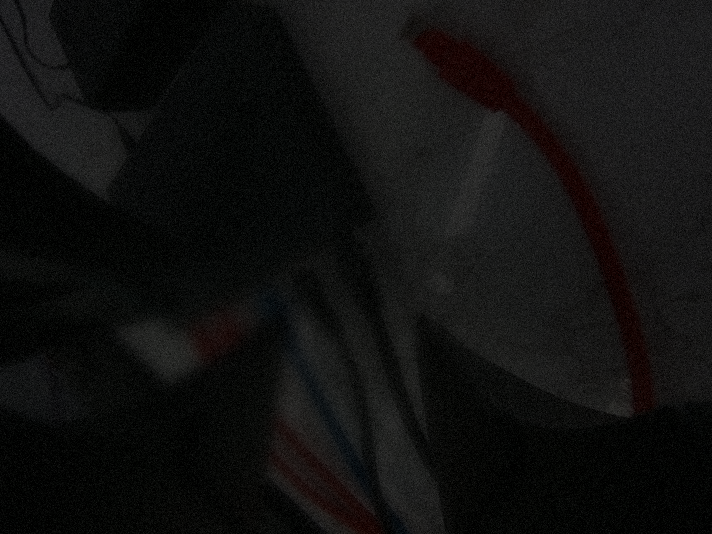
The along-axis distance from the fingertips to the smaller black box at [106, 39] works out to 13 cm.
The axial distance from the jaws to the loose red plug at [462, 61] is 5 cm.
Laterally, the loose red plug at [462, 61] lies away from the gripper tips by 4 cm right.
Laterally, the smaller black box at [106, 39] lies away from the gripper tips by 11 cm left.
